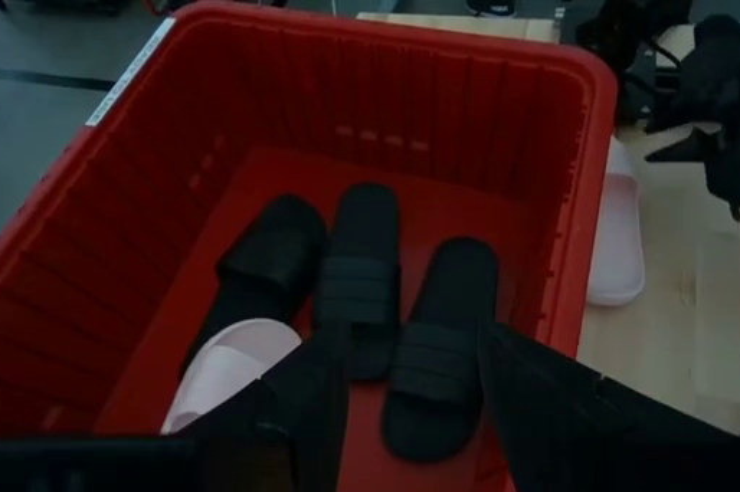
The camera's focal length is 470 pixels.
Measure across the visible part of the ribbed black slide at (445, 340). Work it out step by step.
True size ≈ 23.6 cm
Edge pixels: (422, 461), (465, 238)
Size in pixels = √((465 - 422)² + (461 - 238)²) = 227 px
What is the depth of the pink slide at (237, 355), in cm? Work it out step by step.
True size ≈ 12.5 cm
Edge pixels: (173, 401), (282, 324)
Size in pixels = √((282 - 173)² + (401 - 324)²) = 133 px
Depth = focal length · true size / size in pixels = 470 · 12.5 / 133 = 44.2 cm
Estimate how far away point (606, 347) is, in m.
0.471
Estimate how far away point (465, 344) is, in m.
0.441
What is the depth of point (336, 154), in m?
0.605
